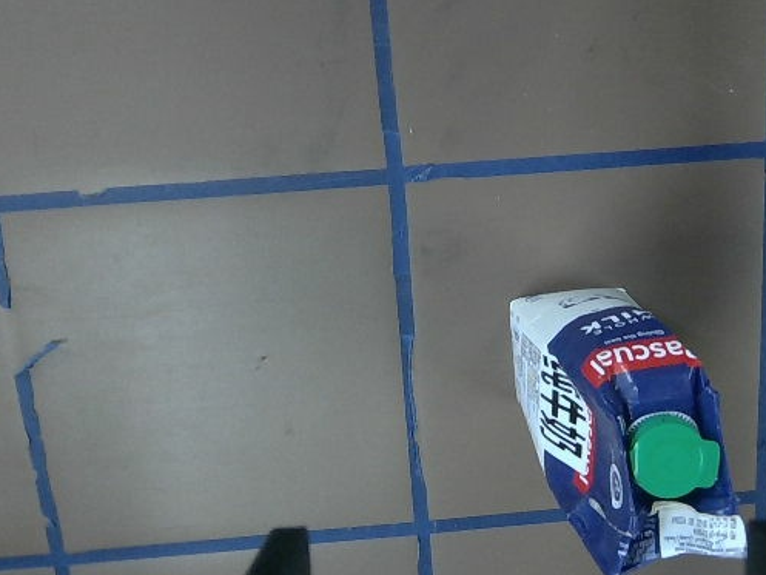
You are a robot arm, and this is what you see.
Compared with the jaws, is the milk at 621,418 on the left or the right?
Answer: right
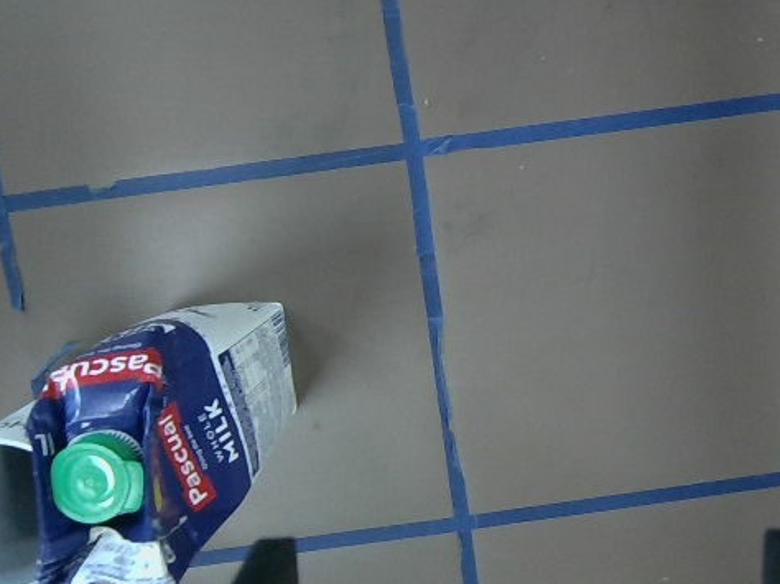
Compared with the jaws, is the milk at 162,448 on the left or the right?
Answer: left
